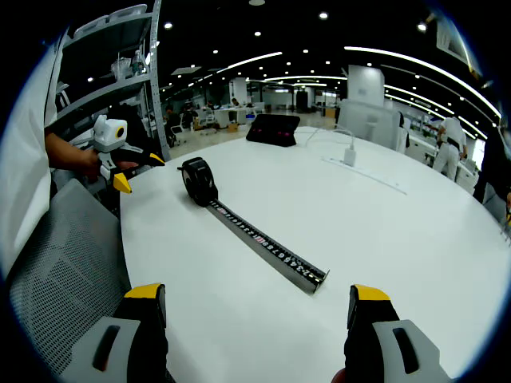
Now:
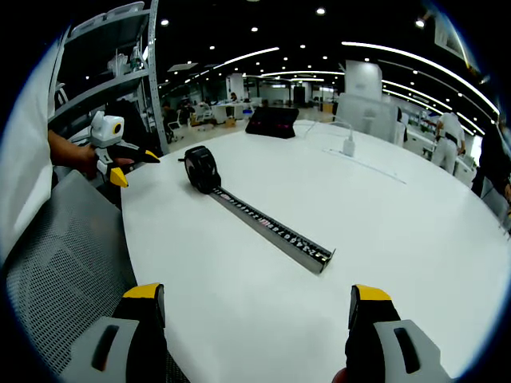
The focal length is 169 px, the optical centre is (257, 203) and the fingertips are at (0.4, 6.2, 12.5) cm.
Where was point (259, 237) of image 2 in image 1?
[254, 254]
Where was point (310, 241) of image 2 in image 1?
[305, 261]
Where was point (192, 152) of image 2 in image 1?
[189, 163]
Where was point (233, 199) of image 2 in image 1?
[229, 213]
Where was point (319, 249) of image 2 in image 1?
[313, 269]
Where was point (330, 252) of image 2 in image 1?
[324, 273]
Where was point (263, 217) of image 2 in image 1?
[259, 234]
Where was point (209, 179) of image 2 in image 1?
[206, 192]
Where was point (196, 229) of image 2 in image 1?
[192, 243]
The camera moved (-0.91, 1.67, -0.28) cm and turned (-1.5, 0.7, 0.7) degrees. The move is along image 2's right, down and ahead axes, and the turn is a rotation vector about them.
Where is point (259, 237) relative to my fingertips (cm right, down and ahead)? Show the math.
Same point in image 1: (254, 254)
Lens distortion: too large to triangulate
Depth by eye ≈ 22.1 cm
Right of the camera = (x - centre x) · depth / focal length = (259 - 257) · 22.1 / 169 = 0.3 cm
Down from the camera = (y - centre y) · depth / focal length = (237 - 203) · 22.1 / 169 = 4.4 cm
From the fingertips = (right, down, depth) - fingertips = (0.3, 4.4, 22.1) - (0.4, 6.2, 12.5) = (-0.1, -1.8, 9.6) cm
Between the fingers? no
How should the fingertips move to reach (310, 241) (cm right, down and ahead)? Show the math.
Same point in image 1: (305, 261)
Lens distortion: too large to triangulate
Depth by eye ≈ 19.4 cm
Right of the camera ≈ 6.4 cm
Down from the camera ≈ 4.6 cm
From the fingertips = (right, down, depth) - fingertips = (6.4, 4.6, 19.4) - (0.4, 6.2, 12.5) = (6.0, -1.6, 6.9) cm
Between the fingers? no
